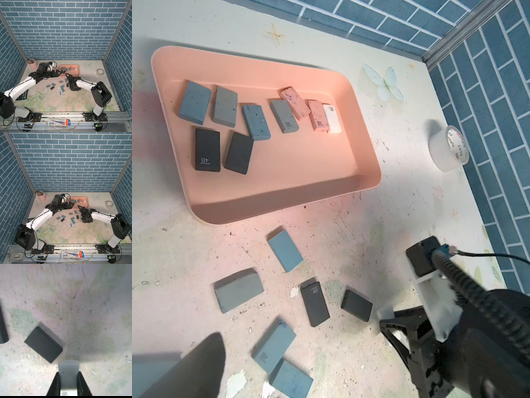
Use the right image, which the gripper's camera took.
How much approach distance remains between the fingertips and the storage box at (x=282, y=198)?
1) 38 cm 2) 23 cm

2

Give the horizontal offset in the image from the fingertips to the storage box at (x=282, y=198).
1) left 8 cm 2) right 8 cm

1

